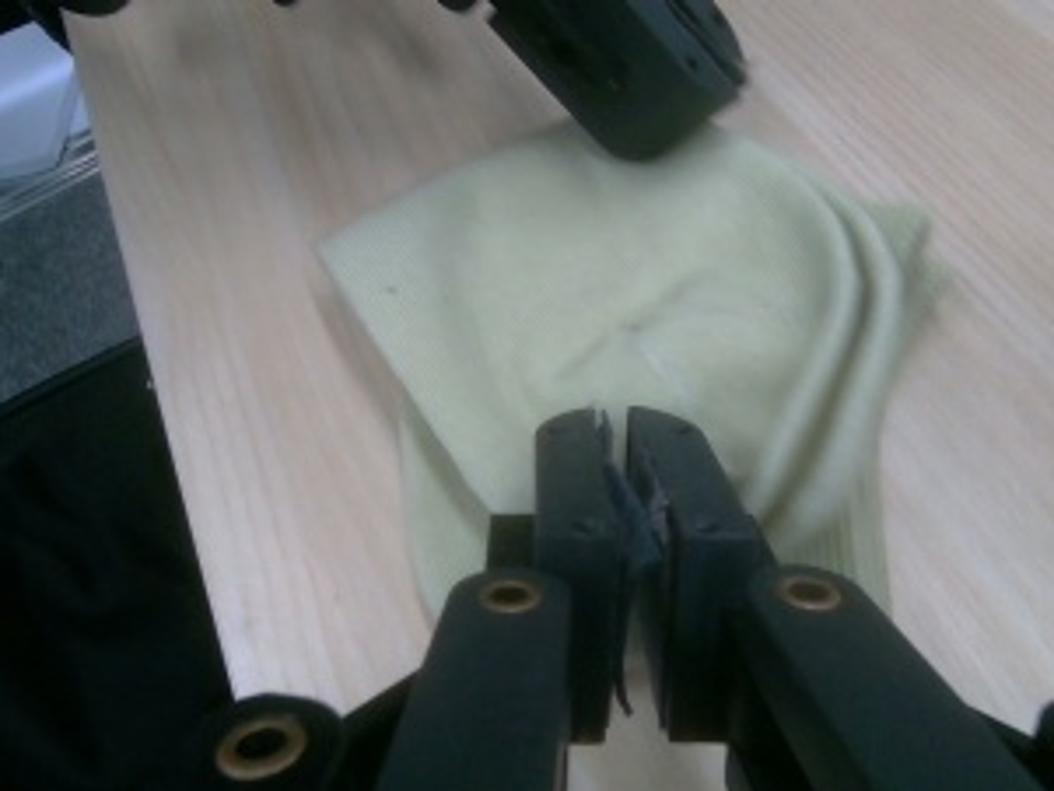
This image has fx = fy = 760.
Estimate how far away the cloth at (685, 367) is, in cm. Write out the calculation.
Actual size ≈ 8.3 cm
Edge pixels: (392, 372), (900, 364)
Apparent size = sqrt((900 - 392)^2 + (372 - 364)^2) = 508 px
Depth = focal length * actual size / apparent size = 760 * 8.3 / 508 = 12.4 cm
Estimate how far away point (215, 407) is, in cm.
14.9
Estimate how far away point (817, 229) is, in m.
0.121
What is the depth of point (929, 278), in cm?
13.3
